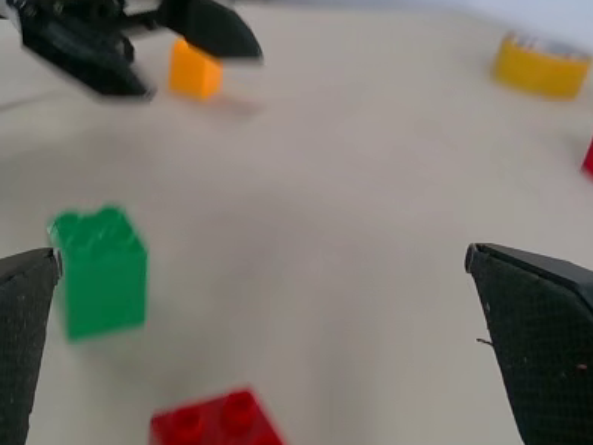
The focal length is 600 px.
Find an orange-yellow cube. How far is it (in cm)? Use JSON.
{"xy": [193, 69], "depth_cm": 44.0}
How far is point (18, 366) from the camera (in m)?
0.084
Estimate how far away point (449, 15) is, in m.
0.825
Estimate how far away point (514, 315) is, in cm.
9.0
